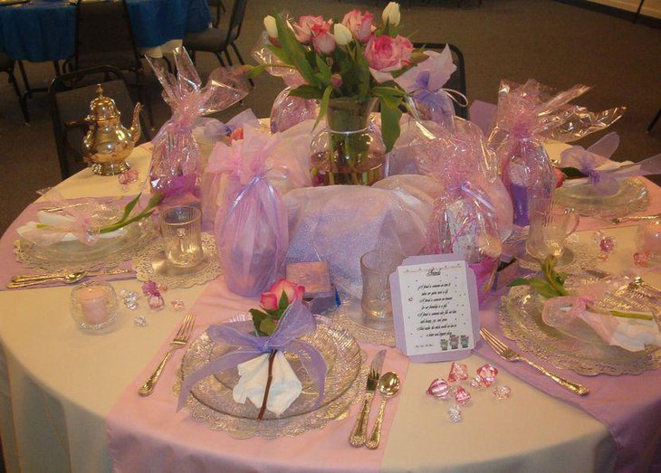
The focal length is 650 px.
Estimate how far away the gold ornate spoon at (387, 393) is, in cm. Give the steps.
Opposite edges: (392, 371), (375, 449)
True span across the line of sight ≈ 13.1 cm
Span in the image = sqrt((392 - 375)^2 + (449 - 371)^2) = 80 px
Depth = focal length * true span / span in the image = 650 * 13.1 / 80 = 106.4 cm
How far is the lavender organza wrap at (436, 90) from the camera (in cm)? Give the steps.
Opposite edges: (423, 50), (454, 125)
True span across the line of sight ≈ 21.2 cm
Span in the image = sqrt((454 - 423)^2 + (125 - 50)^2) = 81 px
Depth = focal length * true span / span in the image = 650 * 21.2 / 81 = 170.1 cm
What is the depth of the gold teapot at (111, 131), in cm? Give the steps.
Opposite edges: (99, 84), (99, 175)
True span across the line of sight ≈ 26.4 cm
Span in the image = 175 - 84 = 91 px
Depth = focal length * true span / span in the image = 650 * 26.4 / 91 = 188.6 cm
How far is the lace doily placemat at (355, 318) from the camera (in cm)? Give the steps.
Opposite edges: (336, 309), (395, 346)
True span across the line of sight ≈ 13.2 cm
Span in the image = sqrt((395 - 336)^2 + (346 - 309)^2) = 70 px
Depth = focal length * true span / span in the image = 650 * 13.2 / 70 = 122.6 cm
